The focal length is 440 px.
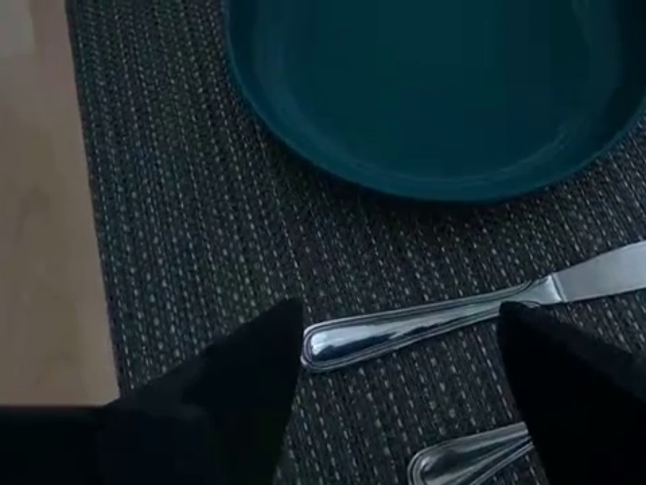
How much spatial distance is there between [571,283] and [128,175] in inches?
8.68

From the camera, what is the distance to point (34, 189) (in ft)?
0.772

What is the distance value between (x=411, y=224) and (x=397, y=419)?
87mm

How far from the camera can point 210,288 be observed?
20.6cm

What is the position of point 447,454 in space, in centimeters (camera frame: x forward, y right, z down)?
(16.7, 4.9, 8.3)

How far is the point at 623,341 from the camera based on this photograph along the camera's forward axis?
0.572ft

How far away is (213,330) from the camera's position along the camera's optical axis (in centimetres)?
19.9

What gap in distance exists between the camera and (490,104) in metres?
0.213

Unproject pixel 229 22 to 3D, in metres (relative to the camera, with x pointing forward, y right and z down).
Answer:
(0.212, -0.044, -0.105)

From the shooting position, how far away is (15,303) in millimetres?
214

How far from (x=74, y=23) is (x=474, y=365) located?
0.976 ft

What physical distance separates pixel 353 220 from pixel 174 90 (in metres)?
0.126

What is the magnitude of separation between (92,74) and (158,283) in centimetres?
13.5

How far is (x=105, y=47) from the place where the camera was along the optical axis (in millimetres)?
262

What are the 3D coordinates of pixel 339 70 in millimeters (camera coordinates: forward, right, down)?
(227, 9, -89)

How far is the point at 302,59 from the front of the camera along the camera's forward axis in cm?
22.8

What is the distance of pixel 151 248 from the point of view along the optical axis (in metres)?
0.217

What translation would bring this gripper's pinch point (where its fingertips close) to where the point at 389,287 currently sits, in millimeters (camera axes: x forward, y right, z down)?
(88, 11, 1)

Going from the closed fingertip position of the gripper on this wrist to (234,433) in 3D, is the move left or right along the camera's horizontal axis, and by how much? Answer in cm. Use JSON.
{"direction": "left", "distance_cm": 3.2}

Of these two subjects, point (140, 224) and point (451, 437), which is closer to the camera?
point (451, 437)

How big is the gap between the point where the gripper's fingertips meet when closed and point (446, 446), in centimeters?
9.1

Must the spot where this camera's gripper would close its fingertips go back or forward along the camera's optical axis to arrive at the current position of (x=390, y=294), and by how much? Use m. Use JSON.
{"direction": "forward", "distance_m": 0.087}

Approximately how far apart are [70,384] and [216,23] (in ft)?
0.683
